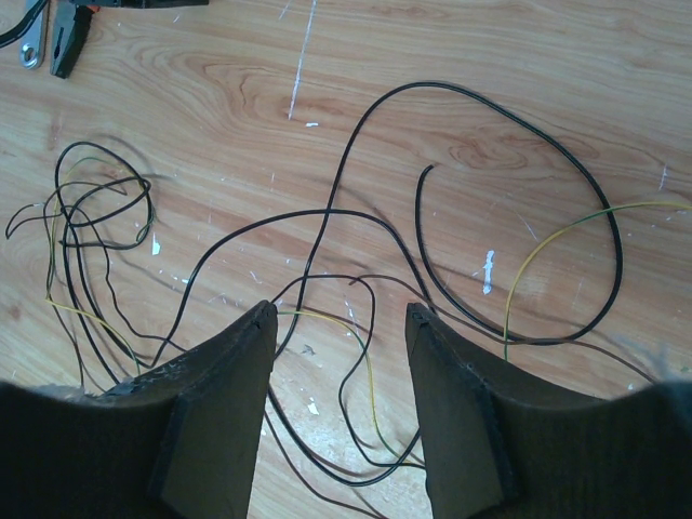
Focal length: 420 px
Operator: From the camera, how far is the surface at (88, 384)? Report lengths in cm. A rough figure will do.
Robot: It's 35 centimetres away.
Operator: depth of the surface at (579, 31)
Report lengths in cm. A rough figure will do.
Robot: Close to 24 centimetres.
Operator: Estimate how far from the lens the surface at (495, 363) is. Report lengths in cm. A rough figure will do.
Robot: 9 centimetres, roughly.
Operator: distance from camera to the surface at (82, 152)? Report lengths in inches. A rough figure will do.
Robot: 15 inches from the camera.
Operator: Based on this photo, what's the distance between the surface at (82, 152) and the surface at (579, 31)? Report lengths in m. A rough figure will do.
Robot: Somewhere around 0.40 metres.
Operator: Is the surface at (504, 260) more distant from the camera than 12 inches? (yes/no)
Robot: No
